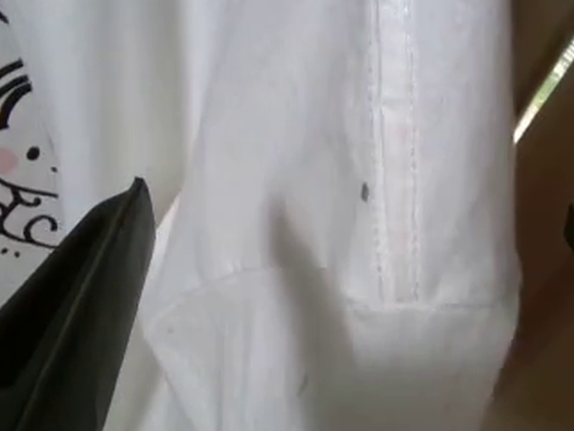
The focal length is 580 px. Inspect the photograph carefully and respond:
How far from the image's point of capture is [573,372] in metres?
0.695

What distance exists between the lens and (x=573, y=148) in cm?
63.5

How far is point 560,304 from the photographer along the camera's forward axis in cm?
69.6

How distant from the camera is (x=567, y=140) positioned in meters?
0.638

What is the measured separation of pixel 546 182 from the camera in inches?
26.48

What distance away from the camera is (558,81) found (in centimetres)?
63.3

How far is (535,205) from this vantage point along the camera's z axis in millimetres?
688
